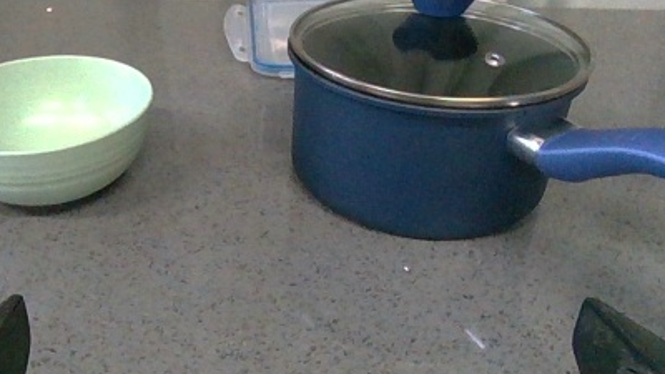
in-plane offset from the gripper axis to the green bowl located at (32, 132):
Left by 5.7 inches / down by 5.3 inches
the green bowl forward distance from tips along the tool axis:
12.6 inches
